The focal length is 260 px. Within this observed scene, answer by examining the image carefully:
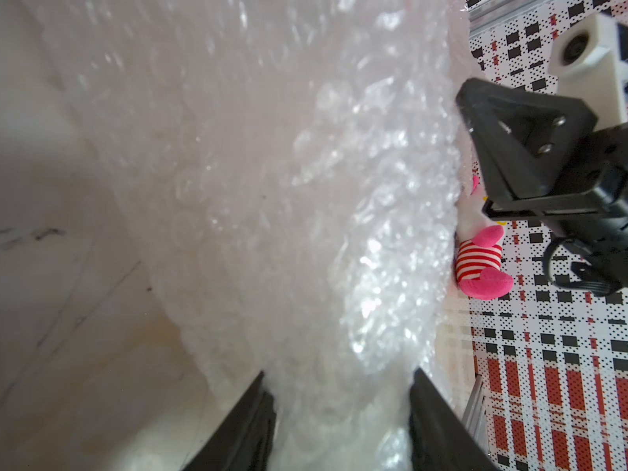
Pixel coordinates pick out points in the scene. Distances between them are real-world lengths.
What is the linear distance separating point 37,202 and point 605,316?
0.712m

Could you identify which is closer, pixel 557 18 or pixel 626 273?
pixel 626 273

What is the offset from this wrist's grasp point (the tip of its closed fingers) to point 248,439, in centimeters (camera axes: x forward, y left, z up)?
(-2.5, 2.5, 0.0)

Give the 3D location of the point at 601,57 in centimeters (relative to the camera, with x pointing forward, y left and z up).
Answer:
(16.8, -20.3, 11.8)

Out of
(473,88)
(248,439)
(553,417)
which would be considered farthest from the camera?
(553,417)

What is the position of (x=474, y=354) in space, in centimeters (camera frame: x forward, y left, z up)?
(56.8, -36.3, -25.1)

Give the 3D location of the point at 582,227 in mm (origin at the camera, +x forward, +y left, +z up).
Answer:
(165, -184, 5)

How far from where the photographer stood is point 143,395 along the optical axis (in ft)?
0.307

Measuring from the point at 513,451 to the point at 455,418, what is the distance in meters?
0.702

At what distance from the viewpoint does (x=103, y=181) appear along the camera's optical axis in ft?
0.287

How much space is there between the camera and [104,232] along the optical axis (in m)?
0.088

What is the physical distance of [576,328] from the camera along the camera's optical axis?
45.6 centimetres

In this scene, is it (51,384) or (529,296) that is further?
(529,296)

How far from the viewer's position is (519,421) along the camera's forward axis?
0.513 meters

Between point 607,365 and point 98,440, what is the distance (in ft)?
2.304

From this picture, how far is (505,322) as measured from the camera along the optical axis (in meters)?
0.528

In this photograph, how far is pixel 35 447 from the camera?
0.247ft

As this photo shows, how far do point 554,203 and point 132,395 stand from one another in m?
0.225

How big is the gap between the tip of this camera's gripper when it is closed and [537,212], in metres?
0.176

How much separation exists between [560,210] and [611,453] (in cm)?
59.9

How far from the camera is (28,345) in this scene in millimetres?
75

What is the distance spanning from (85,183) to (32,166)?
11 mm

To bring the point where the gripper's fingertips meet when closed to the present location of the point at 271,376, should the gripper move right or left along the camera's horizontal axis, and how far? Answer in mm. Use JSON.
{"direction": "left", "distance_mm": 20}

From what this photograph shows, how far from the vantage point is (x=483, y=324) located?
21.88 inches

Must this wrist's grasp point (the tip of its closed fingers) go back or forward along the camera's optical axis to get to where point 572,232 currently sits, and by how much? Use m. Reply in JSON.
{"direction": "forward", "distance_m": 0.080}

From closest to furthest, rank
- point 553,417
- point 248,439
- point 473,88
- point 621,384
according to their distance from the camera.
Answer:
point 248,439, point 473,88, point 621,384, point 553,417

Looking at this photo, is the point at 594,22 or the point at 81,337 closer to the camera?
the point at 81,337
